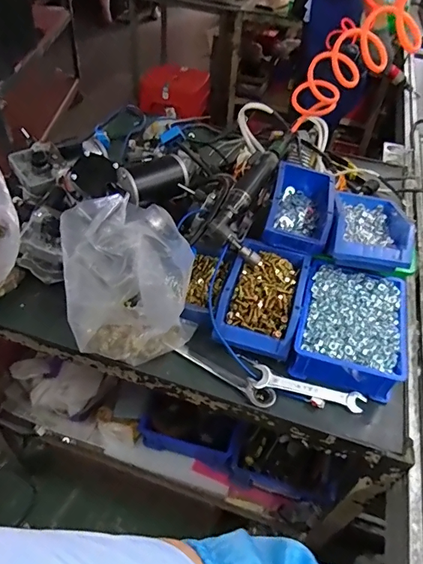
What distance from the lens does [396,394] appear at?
590 millimetres

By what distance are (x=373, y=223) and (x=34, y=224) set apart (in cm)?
55.8

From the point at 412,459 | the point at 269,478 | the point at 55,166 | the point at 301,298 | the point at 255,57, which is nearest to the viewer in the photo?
the point at 412,459

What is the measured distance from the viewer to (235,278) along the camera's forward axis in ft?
2.083

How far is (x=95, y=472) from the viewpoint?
4.253 feet

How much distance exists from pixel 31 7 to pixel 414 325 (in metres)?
2.526

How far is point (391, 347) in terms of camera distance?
571mm

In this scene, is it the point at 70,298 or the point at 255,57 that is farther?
the point at 255,57

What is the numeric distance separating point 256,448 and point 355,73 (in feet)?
2.379

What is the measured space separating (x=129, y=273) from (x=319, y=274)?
293mm

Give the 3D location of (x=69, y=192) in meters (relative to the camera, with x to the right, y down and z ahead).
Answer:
(-0.242, -0.153, 0.712)

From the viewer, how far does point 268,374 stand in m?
0.580

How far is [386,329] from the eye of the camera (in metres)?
0.590

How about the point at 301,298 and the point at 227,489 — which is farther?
the point at 227,489

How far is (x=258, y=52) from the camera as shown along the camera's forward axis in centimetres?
220.4

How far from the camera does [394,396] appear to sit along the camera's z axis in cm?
58.9

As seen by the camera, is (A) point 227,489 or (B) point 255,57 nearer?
(A) point 227,489

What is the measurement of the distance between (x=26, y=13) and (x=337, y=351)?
250.9cm

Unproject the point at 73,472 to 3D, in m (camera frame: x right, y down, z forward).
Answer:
(-0.425, 0.587, 1.291)

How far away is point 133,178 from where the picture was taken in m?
0.705

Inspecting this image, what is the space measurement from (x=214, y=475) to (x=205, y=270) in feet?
1.529

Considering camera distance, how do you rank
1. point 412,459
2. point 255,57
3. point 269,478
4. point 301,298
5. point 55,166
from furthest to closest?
point 255,57
point 269,478
point 55,166
point 301,298
point 412,459

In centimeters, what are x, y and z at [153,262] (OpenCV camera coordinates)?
(-7.9, -2.6, 56.7)
